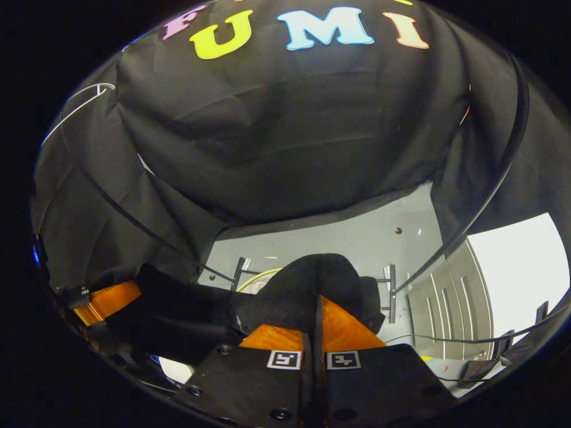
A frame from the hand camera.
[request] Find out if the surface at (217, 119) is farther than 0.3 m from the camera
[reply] Yes.
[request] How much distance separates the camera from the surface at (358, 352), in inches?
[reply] 2.2 in.
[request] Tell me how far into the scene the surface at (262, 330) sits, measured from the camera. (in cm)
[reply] 8.9 cm.
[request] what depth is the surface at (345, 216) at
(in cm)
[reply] 109.3 cm.
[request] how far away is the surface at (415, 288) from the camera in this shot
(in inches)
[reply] 22.3 in.
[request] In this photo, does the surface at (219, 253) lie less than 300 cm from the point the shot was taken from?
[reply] Yes.
